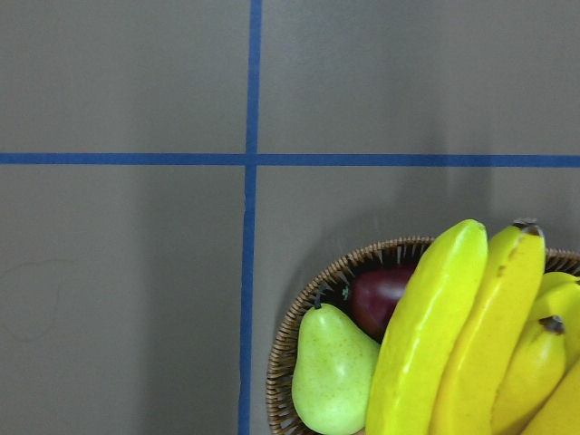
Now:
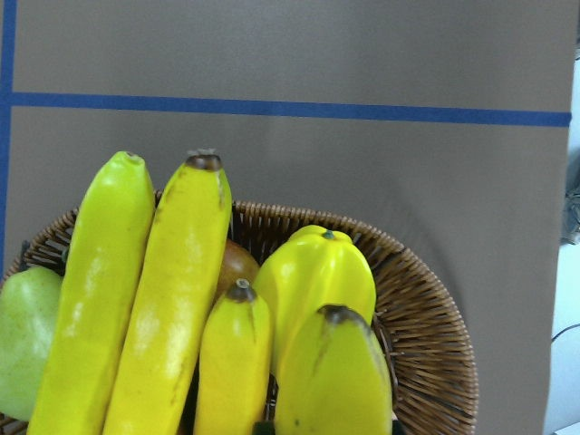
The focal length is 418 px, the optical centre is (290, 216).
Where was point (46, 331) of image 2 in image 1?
[352, 357]
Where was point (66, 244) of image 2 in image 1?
[334, 284]
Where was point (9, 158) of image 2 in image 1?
[256, 208]
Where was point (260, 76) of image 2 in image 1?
[478, 137]
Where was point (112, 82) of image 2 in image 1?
[349, 142]
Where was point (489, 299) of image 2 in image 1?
out of view
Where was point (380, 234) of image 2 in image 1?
out of view
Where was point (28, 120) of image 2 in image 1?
[274, 176]
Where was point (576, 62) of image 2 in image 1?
out of view
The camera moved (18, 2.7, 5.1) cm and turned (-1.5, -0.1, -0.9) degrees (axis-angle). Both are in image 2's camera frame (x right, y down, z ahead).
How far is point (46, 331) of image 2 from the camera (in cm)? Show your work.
In image 1: (352, 357)
Lens distortion: small
Corrected for the turn = (352, 357) rotated by (1.5, 0.1, 0.9) degrees = (350, 346)
Shift in x = 350 - 46 = 304 px
Pixels from centre = 350 - 290 = 60 px
Depth = (focal length * move right - pixels from centre * move ahead) / shift = (418 * 18 - 60 * 5.1) / 304 = (7524 - 306) / 304 = 7218 / 304 = 23.7 cm
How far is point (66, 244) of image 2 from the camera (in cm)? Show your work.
In image 1: (334, 284)
Lens distortion: small
Corrected for the turn = (334, 284) rotated by (1.5, 0.1, 0.9) degrees = (334, 274)
Shift in x = 334 - 66 = 268 px
Pixels from centre = 334 - 290 = 44 px
Depth = (focal length * move right - pixels from centre * move ahead) / shift = (418 * 18 - 44 * 5.1) / 268 = (7524 - 224.4) / 268 = 7299.6 / 268 = 27.2 cm
